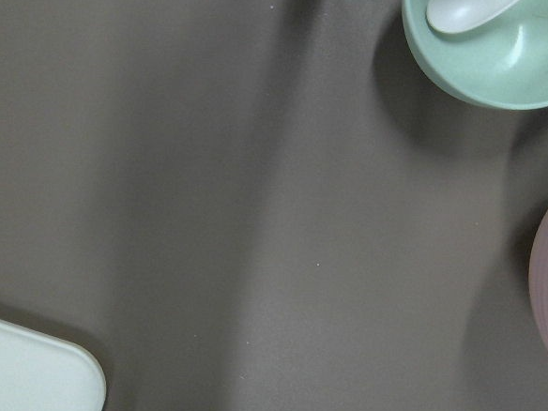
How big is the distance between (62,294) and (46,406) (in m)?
0.080

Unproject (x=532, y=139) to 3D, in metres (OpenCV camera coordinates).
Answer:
(0.181, -0.046, 0.298)

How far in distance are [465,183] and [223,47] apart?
0.632 ft

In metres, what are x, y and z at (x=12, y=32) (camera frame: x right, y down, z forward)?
(-0.180, -0.119, 0.302)

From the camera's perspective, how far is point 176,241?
0.303m

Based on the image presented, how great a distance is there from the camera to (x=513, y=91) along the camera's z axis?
0.897 ft

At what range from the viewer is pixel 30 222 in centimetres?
30.5

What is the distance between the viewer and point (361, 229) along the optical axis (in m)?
0.301

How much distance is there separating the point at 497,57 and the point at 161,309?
28.9cm

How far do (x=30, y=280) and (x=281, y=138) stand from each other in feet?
0.658

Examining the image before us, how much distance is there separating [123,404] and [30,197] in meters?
0.158

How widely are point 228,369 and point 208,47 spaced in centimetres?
22.4

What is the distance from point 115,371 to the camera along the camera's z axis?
306 millimetres

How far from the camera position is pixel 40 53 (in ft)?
0.990

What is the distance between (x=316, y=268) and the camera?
30.2cm

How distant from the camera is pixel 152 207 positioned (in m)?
0.303

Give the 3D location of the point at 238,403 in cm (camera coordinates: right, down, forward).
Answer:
(-2.5, 13.9, 30.5)

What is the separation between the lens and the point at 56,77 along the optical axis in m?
0.302
